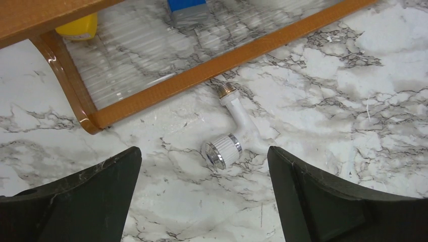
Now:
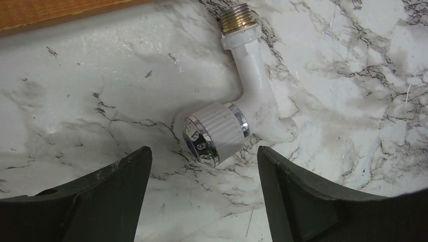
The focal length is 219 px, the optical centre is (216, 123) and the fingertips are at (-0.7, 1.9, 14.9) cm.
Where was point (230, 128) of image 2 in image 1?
[229, 146]
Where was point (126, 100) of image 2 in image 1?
[175, 139]
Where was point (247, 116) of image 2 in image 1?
[238, 138]
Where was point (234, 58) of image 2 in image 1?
[228, 109]
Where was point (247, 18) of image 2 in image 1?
[230, 88]
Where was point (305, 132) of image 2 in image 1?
[288, 147]
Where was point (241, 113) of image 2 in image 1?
[234, 136]
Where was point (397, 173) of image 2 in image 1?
[387, 174]
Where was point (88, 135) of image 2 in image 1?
[158, 160]
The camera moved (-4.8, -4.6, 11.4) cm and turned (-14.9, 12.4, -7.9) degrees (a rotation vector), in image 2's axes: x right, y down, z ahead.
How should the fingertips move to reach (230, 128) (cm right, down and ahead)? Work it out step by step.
Match in image 1: (229, 146)
Lens distortion: small
With the camera's turn undone = (229, 146) rotated by (14.9, -12.4, 7.9) degrees = (182, 87)
Parallax in x = 182 − 230 = -48 px
Pixels from centre = 182 − 216 = -34 px
Depth = (focal length × move right − pixels from centre × move ahead) / parallax = (219 × (-4.8) − (-34) × 11.4) / (-48) = (-1051.2 − (-387.6)) / (-48) = -663.6 / (-48) = 13.8 cm
Right of the camera = (x − centre x) × depth / focal length = (230 − 216) × 13.8 / 219 = 0.9 cm
Down from the camera = (y − centre y) × depth / focal length = (128 − 123) × 13.8 / 219 = 0.3 cm
From the fingertips = (right, down, depth) − fingertips = (0.9, 0.3, 13.8) − (-0.7, 1.9, 14.9) = (1.6, -1.6, -1.1) cm
Would closing now pinch that exact spot? no
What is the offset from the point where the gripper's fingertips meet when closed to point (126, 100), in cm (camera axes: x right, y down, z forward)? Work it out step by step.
Match in image 1: (175, 139)
Lens distortion: small
With the camera's turn undone = (175, 139) rotated by (14.9, -12.4, 7.9) degrees = (124, 71)
Parallax in y = 71 − 100 = -29 px
Pixels from centre = 71 − 123 = -52 px
Depth = (focal length × move down − pixels from centre × move ahead) / parallax = (219 × (-4.6) − (-52) × 11.4) / (-29) = (-1007.4 − (-592.8)) / (-29) = -414.6 / (-29) = 14.3 cm
Right of the camera = (x − centre x) × depth / focal length = (126 − 216) × 14.3 / 219 = -5.9 cm
Down from the camera = (y − centre y) × depth / focal length = (100 − 123) × 14.3 / 219 = -1.5 cm
From the fingertips = (right, down, depth) − fingertips = (-5.9, -1.5, 14.3) − (-0.7, 1.9, 14.9) = (-5.2, -3.4, -0.6) cm
Would closing now pinch that exact spot? no
